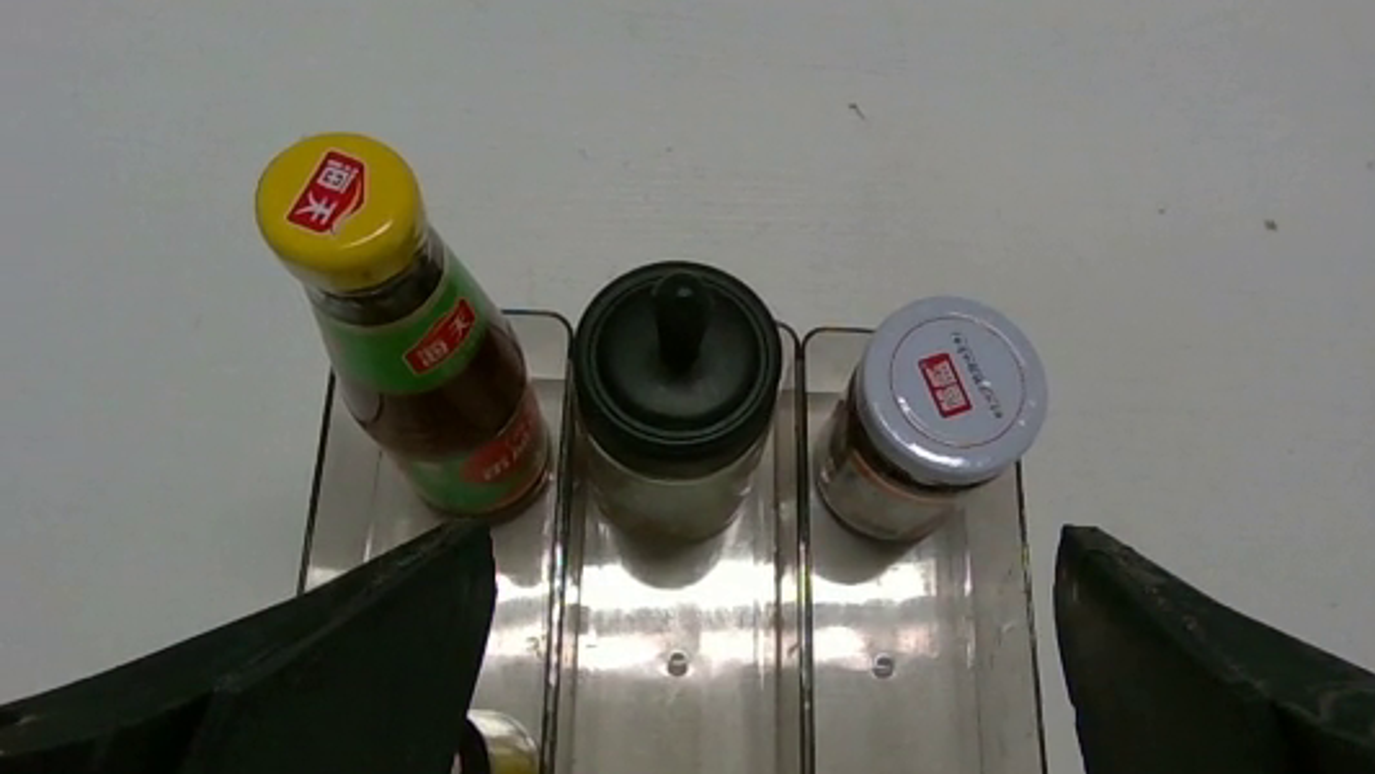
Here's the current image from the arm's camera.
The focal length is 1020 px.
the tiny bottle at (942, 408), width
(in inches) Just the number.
2.2
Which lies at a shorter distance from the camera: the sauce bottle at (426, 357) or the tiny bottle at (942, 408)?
sauce bottle
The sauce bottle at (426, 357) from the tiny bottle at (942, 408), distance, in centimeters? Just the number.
15.3
